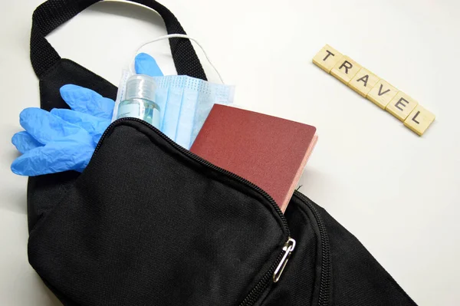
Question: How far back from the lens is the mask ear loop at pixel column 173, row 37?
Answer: 602 millimetres

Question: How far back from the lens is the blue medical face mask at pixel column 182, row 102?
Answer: 550 millimetres

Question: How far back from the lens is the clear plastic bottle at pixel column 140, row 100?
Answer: 520 millimetres

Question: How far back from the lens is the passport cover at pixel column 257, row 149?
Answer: 511 millimetres

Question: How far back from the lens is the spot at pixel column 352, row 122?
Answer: 590 millimetres

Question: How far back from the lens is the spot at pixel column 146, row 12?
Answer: 639 millimetres

